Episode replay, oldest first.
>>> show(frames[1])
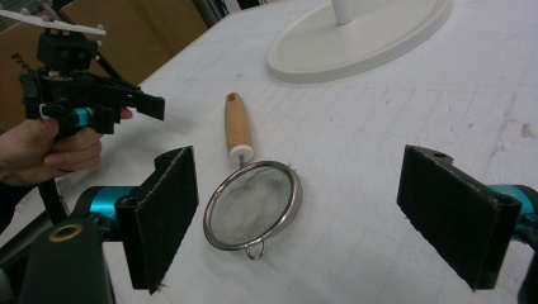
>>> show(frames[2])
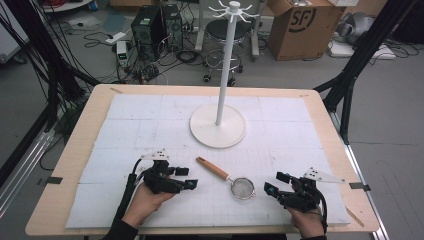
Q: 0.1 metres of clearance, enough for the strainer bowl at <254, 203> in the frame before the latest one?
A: yes
